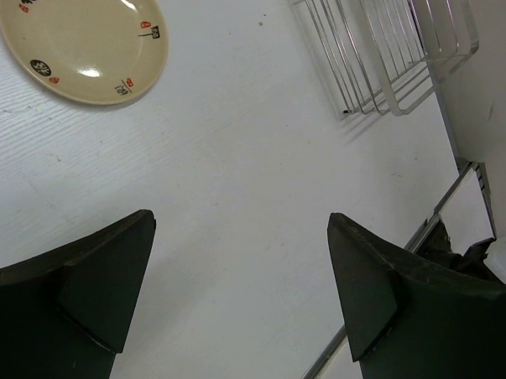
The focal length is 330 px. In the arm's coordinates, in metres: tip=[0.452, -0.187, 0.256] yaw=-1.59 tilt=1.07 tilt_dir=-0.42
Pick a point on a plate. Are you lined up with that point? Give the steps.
Plate: at (88, 37)
Spot straight below the gripper: (116, 206)
Offset right in the image ~ -0.033 m
Offset up in the image ~ 0.171 m
Image right, in the arm's axes = (cos(yaw), sin(yaw)) = (cos(-1.59), sin(-1.59)) = (-0.019, -1.000)
Image up, in the arm's axes = (-sin(yaw), cos(yaw)) = (1.000, -0.019)
Move = offset right * image right + offset up * image up = -0.033 * (-0.019, -1.000) + 0.171 * (1.000, -0.019) = (0.172, 0.030) m
Target = tip + move = (0.452, -0.187) + (0.172, 0.030) = (0.624, -0.157) m
Distance to move = sqrt(0.172**2 + 0.030**2) = 0.175 m
Lined up (within 0.02 m)? 0.175 >= 0.02, so no
